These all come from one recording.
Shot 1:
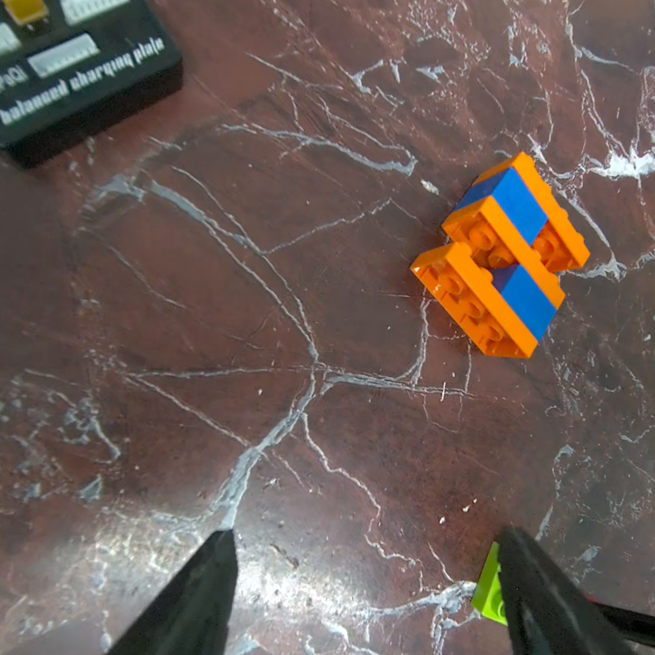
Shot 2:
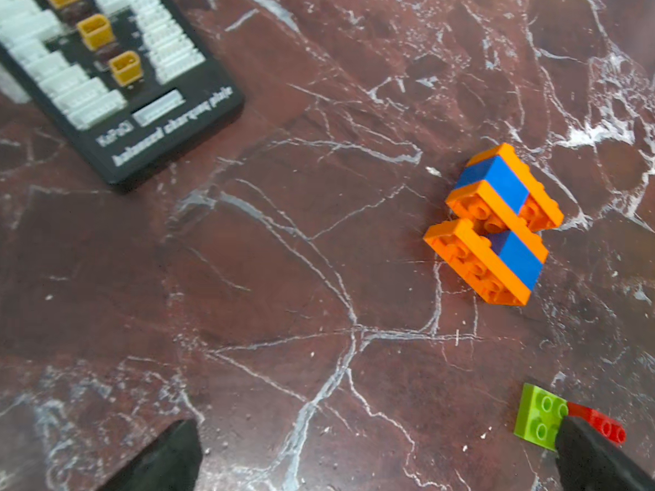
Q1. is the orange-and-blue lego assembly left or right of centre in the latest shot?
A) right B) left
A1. A

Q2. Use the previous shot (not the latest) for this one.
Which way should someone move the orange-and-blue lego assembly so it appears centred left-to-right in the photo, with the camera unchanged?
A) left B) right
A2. A

